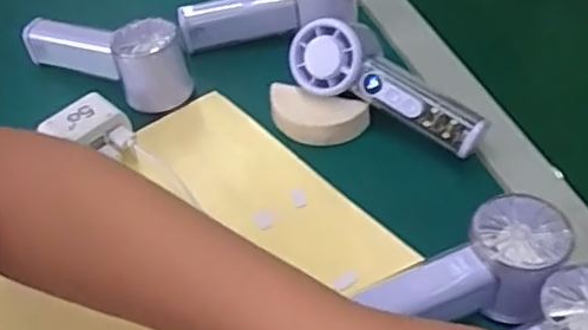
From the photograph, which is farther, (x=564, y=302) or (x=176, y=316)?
(x=564, y=302)

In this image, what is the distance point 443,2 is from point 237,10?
1.526m

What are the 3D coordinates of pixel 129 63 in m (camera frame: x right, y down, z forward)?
(-0.128, -0.079, 0.523)

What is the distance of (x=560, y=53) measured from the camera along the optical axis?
1803 millimetres

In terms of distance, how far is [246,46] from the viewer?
610 millimetres

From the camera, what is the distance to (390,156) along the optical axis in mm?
532

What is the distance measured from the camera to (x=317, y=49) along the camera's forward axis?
0.524 meters

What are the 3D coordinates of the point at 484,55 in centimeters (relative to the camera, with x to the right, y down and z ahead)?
(53.6, -31.0, 197.0)

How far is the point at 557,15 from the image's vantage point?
1.782 metres

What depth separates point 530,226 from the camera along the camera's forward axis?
405 millimetres

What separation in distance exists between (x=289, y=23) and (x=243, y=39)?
4.4 cm

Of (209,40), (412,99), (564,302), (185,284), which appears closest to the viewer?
(185,284)

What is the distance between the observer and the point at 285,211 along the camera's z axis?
0.484 m

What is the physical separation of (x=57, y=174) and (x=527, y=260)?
259mm

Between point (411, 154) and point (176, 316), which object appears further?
point (411, 154)

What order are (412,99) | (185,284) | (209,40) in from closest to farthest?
1. (185,284)
2. (412,99)
3. (209,40)

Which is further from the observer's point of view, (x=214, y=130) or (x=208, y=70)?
(x=208, y=70)

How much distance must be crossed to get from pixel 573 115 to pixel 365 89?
143.8 cm

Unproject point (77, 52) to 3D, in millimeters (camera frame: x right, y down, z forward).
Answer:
(-185, -96, 573)

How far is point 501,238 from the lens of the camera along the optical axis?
404mm

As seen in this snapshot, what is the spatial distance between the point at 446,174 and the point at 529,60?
148.1 cm

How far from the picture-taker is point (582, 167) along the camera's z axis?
1.669 meters

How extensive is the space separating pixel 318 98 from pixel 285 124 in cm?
3.3
